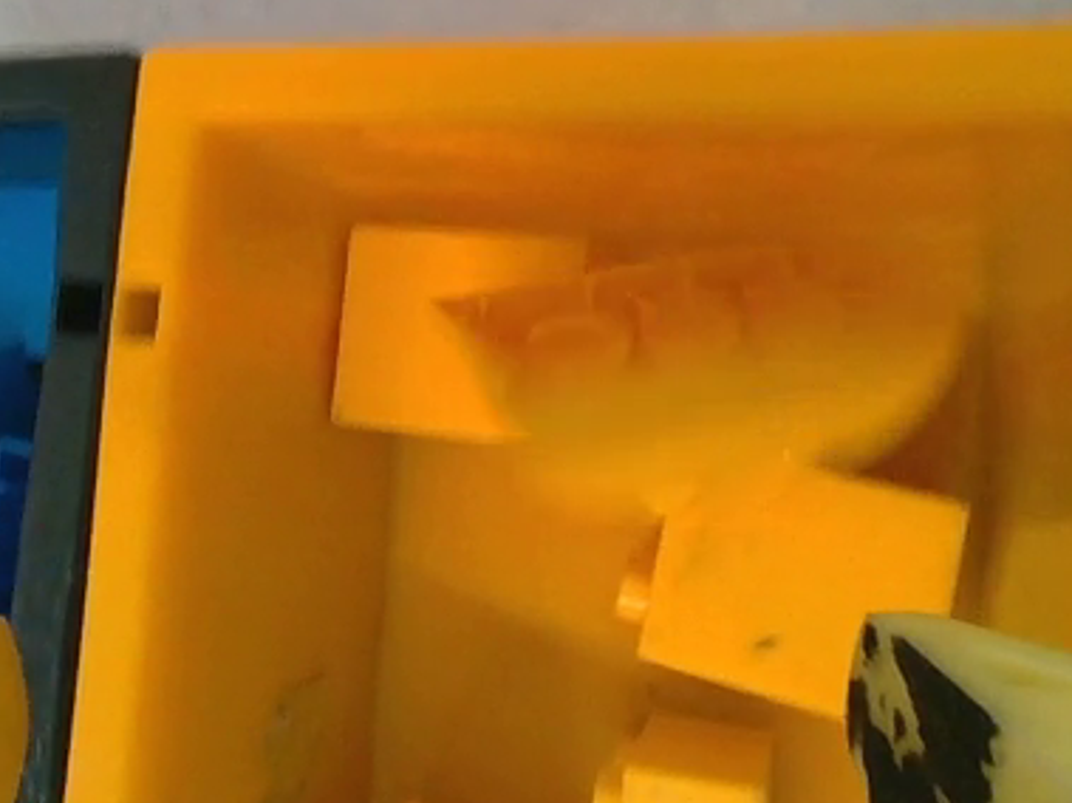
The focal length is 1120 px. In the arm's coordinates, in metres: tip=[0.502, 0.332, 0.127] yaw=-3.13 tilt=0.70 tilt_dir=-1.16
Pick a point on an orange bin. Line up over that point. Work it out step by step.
Orange bin: pixel (357, 606)
Spot straight below the gripper: (621, 560)
Gap right in the picture ~ -0.043 m
Gap up in the picture ~ -0.008 m
Picture right, in the arm's axes = (cos(yaw), sin(yaw)) = (cos(-3.13), sin(-3.13)) = (-1.000, -0.012)
Picture up, in the arm's axes = (-sin(yaw), cos(yaw)) = (0.012, -1.000)
Move = gap right * picture right + gap up * picture up = -0.043 * (-1.000, -0.012) + (-0.008) * (0.012, -1.000) = (0.043, 0.009) m
New position = tip + move = (0.502, 0.332) + (0.043, 0.009) = (0.545, 0.341) m
Length of the move = sqrt(0.043**2 + 0.009**2) = 0.044 m
Lined up before the move (within 0.02 m)? 0.044 >= 0.02, so no
